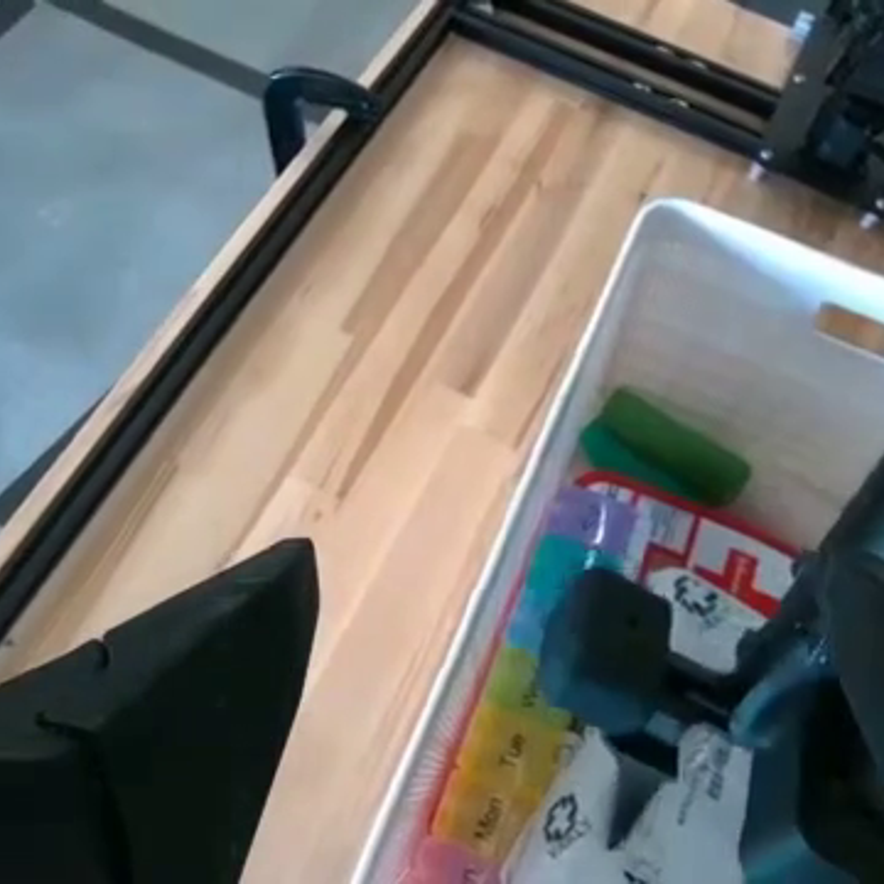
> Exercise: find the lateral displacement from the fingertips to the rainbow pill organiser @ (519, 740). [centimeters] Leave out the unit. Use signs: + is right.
-0.7
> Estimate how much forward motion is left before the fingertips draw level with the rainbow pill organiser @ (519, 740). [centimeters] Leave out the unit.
22.0
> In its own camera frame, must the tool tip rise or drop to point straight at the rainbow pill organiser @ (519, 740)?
down
